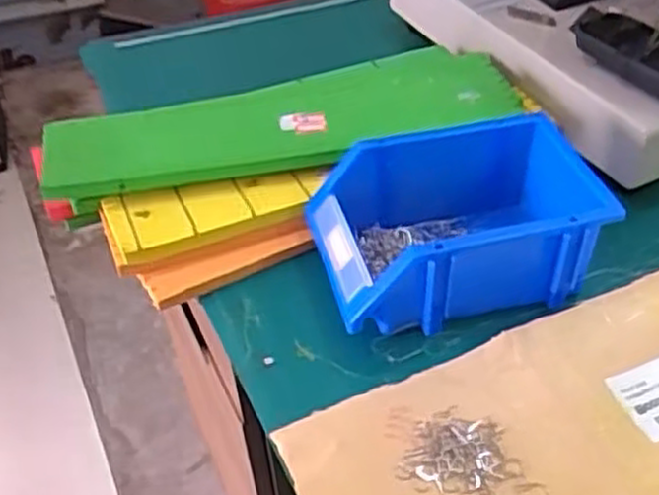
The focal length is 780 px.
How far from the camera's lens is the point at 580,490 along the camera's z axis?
1.350 ft

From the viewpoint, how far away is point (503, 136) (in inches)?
22.30

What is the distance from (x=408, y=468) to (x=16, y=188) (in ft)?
6.368

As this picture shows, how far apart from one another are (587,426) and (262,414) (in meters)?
0.194

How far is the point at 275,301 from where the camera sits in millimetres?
540

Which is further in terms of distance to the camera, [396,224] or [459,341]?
[396,224]

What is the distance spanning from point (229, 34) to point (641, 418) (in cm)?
64.6

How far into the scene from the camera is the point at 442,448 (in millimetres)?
437

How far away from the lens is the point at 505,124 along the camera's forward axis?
563mm

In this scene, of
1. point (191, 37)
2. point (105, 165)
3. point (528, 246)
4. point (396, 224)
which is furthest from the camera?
point (191, 37)

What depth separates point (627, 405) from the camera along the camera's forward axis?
1.503ft

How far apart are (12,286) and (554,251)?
1669 millimetres

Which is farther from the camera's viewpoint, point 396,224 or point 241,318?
point 396,224

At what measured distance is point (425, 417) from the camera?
1.494 ft

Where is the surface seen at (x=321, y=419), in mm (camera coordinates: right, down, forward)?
(-4, 102, 459)

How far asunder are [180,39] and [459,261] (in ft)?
1.768

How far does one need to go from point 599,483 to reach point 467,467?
2.88 inches

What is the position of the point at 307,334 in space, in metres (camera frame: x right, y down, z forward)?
(-0.014, 0.058, 0.511)

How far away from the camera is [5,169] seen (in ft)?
7.120

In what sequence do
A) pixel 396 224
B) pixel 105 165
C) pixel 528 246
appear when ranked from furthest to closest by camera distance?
pixel 105 165 > pixel 396 224 > pixel 528 246

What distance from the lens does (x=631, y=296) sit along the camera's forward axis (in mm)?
525

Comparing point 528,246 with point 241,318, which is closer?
point 528,246

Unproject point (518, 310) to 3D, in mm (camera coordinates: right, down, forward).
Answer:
(129, 43, 522)
